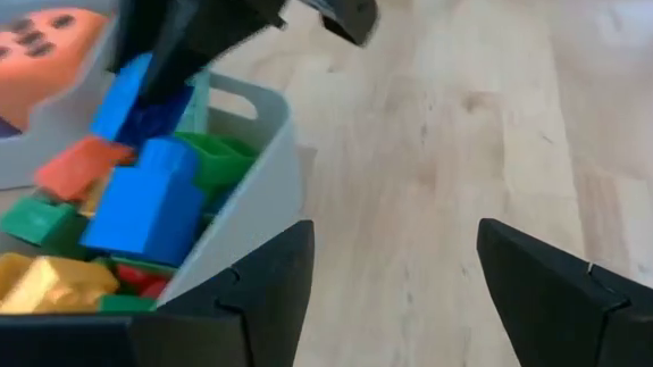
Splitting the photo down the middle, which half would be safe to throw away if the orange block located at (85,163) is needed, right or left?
Right.
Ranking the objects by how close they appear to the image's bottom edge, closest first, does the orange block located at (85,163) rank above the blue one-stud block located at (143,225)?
No.
